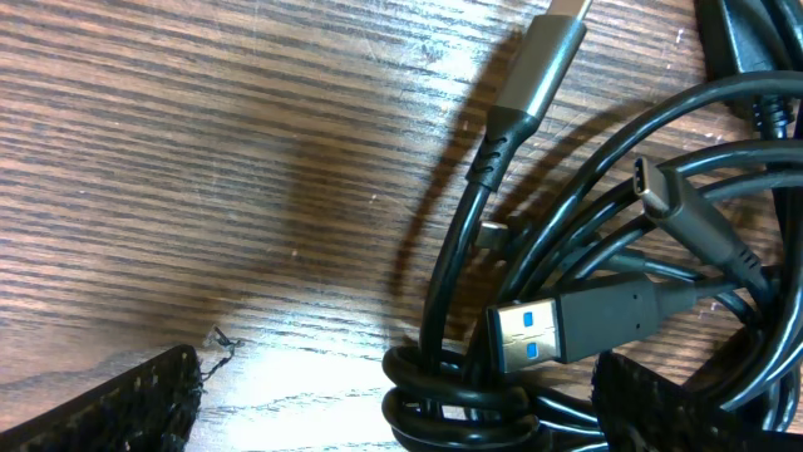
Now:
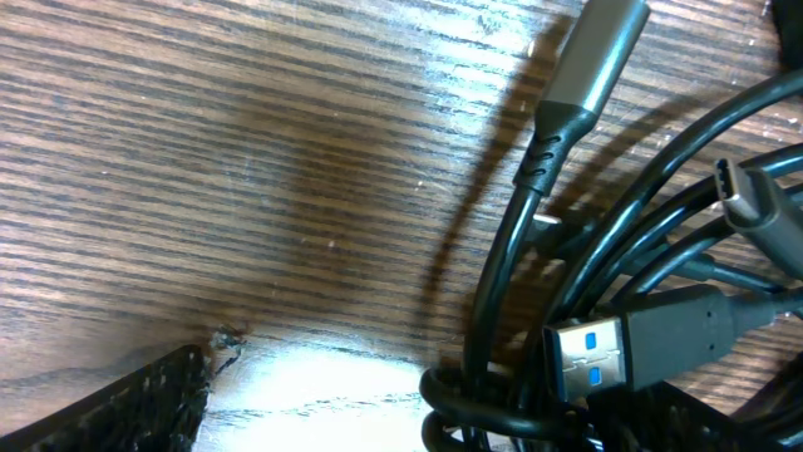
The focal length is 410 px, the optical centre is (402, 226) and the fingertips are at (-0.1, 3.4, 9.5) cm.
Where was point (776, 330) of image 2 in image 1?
[702, 323]
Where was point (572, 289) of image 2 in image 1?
[517, 275]
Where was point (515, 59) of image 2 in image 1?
[457, 84]
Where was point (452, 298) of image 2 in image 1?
[408, 300]
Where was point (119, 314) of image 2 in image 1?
[99, 321]
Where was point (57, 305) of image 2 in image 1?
[40, 314]
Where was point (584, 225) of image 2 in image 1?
[523, 229]
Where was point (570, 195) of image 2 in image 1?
[510, 204]
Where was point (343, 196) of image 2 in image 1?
[303, 210]
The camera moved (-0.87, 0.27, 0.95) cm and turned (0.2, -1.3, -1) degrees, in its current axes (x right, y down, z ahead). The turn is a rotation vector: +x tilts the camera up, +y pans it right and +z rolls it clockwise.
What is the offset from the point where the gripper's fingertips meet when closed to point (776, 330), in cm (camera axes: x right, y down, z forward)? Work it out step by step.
Same point in image 1: (702, 323)
Lens distortion: small
Corrected for the turn = (702, 323) rotated by (-0.2, 1.3, 1) degrees = (715, 332)
Shift in x = 715 - 776 = -61 px
Pixels from centre = 715 - 402 = 313 px
Depth = (focal length × move right - pixels from centre × move ahead) / shift = (410 × (-0.87) - 313 × 0.95) / (-61) = (-356.7 - 297.35) / (-61) = -654.05 / (-61) = 10.7 cm
Right of the camera ≈ 9.9 cm
Down from the camera ≈ 2.8 cm
From the fingertips = (right, down, depth) - fingertips = (9.9, 2.8, 10.7) - (-0.1, 3.4, 9.5) = (10.0, -0.6, 1.2) cm
Between the fingers? no
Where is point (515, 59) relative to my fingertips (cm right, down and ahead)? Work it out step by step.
Same point in image 1: (457, 84)
Lens distortion: small
Corrected for the turn = (457, 84) rotated by (-0.2, 1.3, 1) degrees = (469, 86)
Shift in x = 469 - 515 = -46 px
Pixels from centre = 469 - 402 = 67 px
Depth = (focal length × move right - pixels from centre × move ahead) / shift = (410 × (-0.87) - 67 × 0.95) / (-46) = (-356.7 - 63.65) / (-46) = -420.35 / (-46) = 9.1 cm
Right of the camera = (x - centre x) × depth / focal length = (515 - 402) × 9.1 / 410 = 2.5 cm
Down from the camera = (y - centre y) × depth / focal length = (59 - 226) × 9.1 / 410 = -3.7 cm
From the fingertips = (right, down, depth) - fingertips = (2.5, -3.7, 9.1) - (-0.1, 3.4, 9.5) = (2.6, -7.1, -0.4) cm
Between the fingers? no
